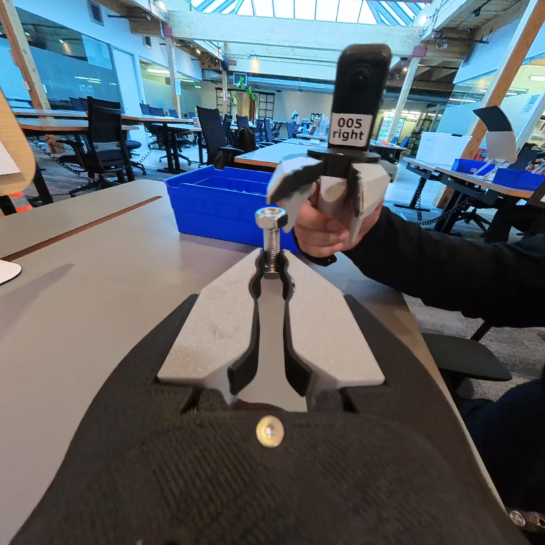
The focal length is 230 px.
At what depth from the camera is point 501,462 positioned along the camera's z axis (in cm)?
25.0

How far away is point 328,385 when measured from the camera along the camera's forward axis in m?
0.064

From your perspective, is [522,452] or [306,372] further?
[522,452]

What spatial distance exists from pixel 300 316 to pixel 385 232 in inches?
10.44

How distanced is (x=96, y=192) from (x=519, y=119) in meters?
6.385

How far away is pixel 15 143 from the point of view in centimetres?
27.6

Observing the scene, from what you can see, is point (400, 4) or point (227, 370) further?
point (400, 4)

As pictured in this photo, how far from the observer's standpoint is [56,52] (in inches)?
182.06

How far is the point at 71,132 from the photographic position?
2107 mm

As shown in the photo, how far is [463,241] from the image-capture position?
0.324 metres

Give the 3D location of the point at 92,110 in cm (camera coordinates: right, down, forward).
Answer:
(-168.6, -151.1, 213.7)

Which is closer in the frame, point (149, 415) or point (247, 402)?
point (149, 415)

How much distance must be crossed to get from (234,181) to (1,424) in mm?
544

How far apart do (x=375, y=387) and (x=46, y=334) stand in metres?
0.316

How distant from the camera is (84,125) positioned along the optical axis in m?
2.311

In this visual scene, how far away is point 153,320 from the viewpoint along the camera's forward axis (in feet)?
0.873

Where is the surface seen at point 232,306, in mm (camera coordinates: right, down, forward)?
(-16, 13, 89)
